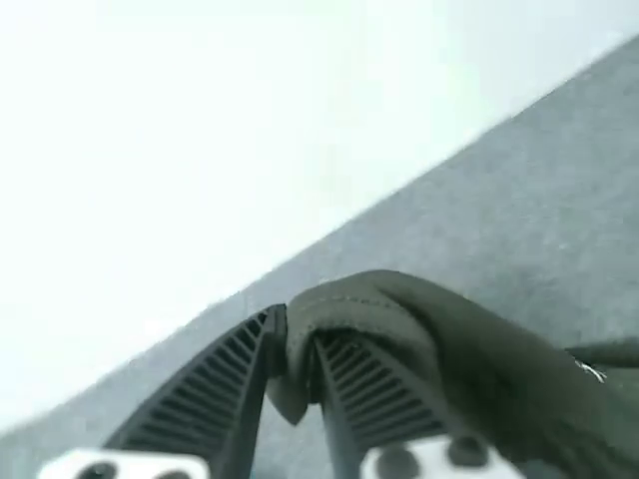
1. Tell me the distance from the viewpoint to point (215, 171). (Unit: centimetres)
47.2 centimetres
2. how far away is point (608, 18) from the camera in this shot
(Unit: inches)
21.5 inches
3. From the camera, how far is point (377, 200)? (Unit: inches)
22.3 inches
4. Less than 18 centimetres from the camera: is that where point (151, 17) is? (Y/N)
N
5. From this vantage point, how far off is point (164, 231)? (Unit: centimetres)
48.9 centimetres
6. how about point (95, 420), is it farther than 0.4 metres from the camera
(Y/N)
Y
